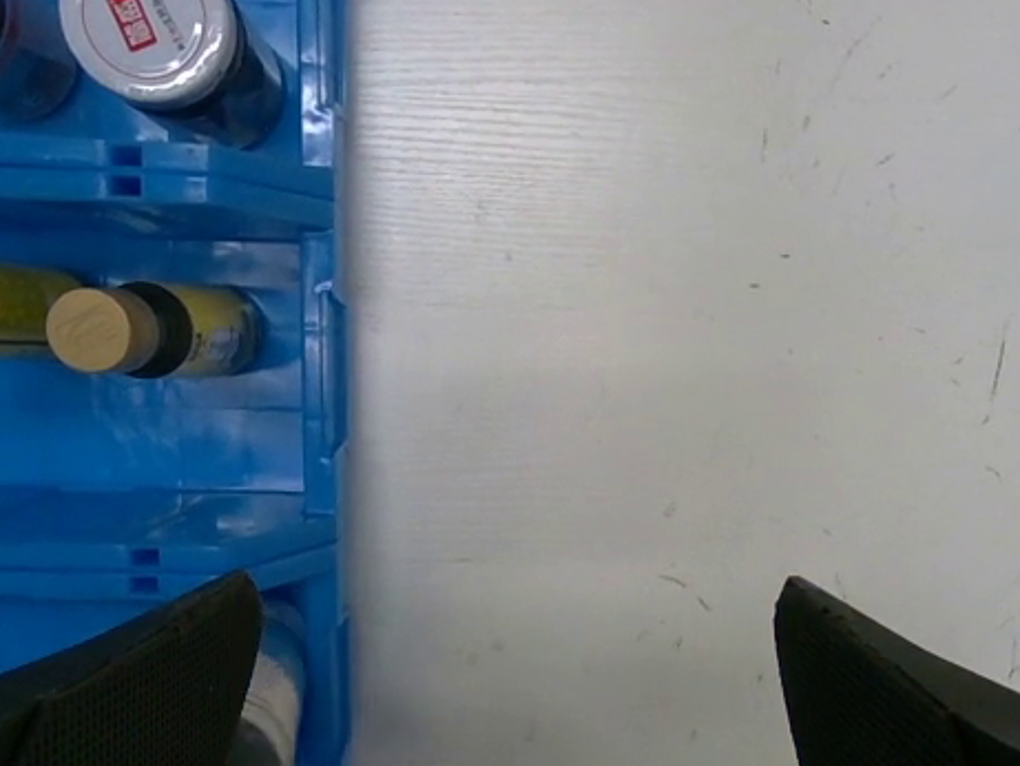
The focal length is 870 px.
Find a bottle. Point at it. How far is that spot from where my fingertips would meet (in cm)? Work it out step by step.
Where the fingertips would meet: at (514, 595), depth ≈ 14.9 cm
Bottle: at (155, 25), depth ≈ 31.8 cm
Ahead = object depth - fingertip depth = 31.8 - 14.9 = 16.9 cm
Right of the fingertips ≈ -14.0 cm
Down from the fingertips ≈ -19.2 cm
Distance = sqrt(ahead^2 + right^2 + down^2) = sqrt(16.9^2 + (-14.0)^2 + (-19.2)^2) = 29.2 cm
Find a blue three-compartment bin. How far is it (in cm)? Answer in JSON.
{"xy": [32, 501], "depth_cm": 40.6}
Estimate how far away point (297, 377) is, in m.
0.436
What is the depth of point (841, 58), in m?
0.430
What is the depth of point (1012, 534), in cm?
48.0
